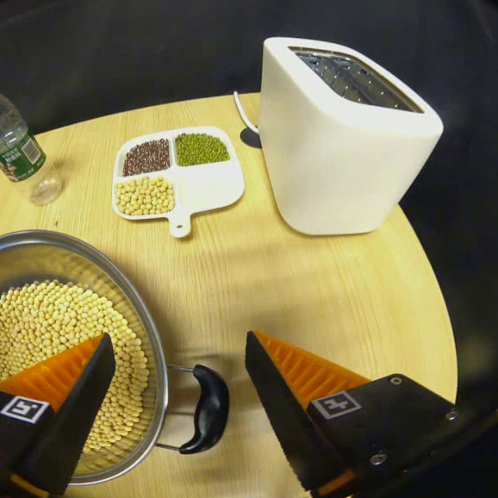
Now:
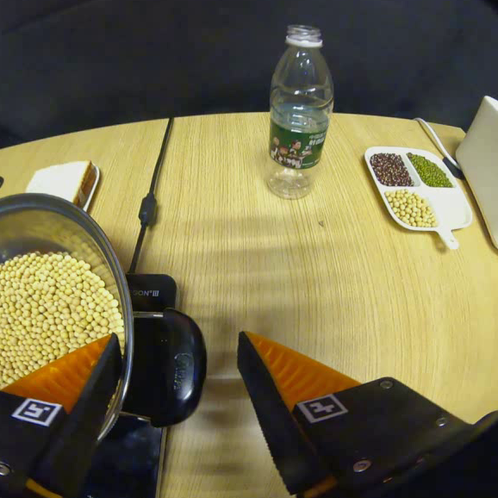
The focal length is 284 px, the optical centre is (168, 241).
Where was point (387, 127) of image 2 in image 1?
[183, 110]
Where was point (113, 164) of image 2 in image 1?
out of view
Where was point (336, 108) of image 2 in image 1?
[147, 102]
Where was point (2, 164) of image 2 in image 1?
out of view
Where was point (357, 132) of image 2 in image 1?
[142, 124]
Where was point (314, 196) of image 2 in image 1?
[61, 199]
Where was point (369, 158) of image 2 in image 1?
[127, 150]
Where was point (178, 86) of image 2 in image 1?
hidden
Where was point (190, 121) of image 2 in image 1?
hidden
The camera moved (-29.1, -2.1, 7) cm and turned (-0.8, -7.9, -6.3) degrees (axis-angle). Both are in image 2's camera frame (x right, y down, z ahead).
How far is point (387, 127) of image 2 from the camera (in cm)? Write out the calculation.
Match in image 1: (183, 110)
Lens distortion: too large to triangulate
Depth by eye ≈ 38.0 cm
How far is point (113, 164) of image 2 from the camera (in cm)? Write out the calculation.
Match in image 1: out of view, so can't triangulate
Depth by eye ≈ 48.0 cm
